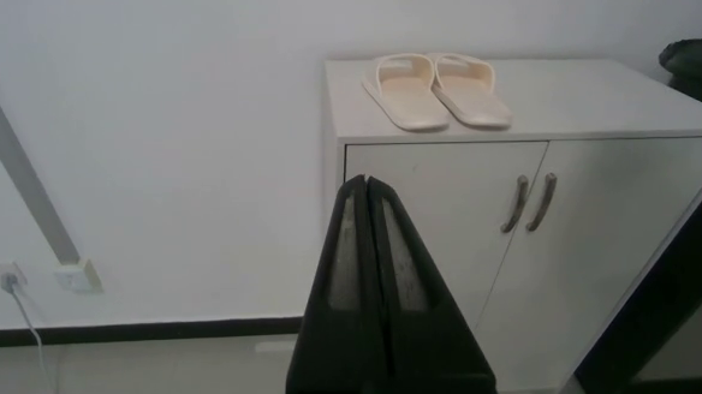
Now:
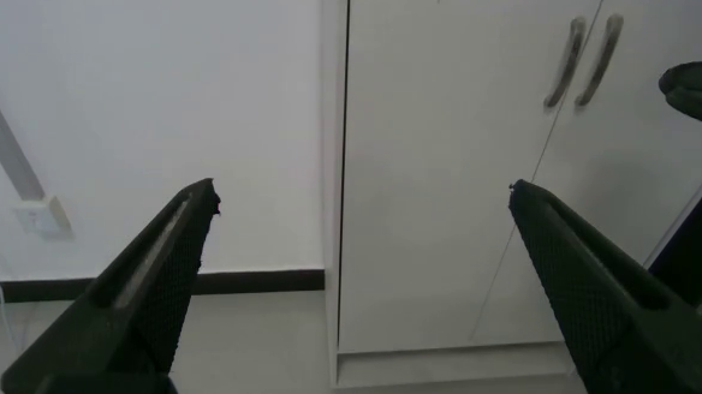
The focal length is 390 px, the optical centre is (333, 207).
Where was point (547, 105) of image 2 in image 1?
[503, 231]
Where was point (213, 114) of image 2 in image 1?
[228, 196]
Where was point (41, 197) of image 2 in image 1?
[77, 261]
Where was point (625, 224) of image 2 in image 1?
[573, 306]
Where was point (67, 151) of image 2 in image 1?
[102, 226]
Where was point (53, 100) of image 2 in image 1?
[91, 187]
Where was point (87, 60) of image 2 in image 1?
[122, 157]
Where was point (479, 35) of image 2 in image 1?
[446, 190]
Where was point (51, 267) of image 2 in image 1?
[82, 316]
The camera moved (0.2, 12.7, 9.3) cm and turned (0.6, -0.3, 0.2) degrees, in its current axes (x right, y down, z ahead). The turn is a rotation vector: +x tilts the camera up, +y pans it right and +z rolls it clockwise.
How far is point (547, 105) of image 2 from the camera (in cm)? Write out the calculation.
In image 1: (503, 231)
Lens distortion: small
With the camera's turn undone = (503, 231) rotated by (-0.6, 0.3, -0.2) degrees = (506, 235)
Parallax in y = 235 - 105 = 130 px
Pixels from centre = 235 - 207 = 28 px
Depth = (focal length * move down - pixels from centre * move ahead) / parallax = (390 * 12.7 - 28 * 9.3) / 130 = (4953 - 260.4) / 130 = 4692.6 / 130 = 36.1 cm
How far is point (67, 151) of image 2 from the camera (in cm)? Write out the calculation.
In image 1: (102, 226)
Lens distortion: small
With the camera's turn undone = (102, 226) rotated by (-0.6, 0.3, -0.2) degrees = (105, 231)
Parallax in y = 231 - 151 = 80 px
Pixels from centre = 231 - 207 = 24 px
Depth = (focal length * move down - pixels from centre * move ahead) / parallax = (390 * 12.7 - 24 * 9.3) / 80 = (4953 - 223.2) / 80 = 4729.8 / 80 = 59.1 cm
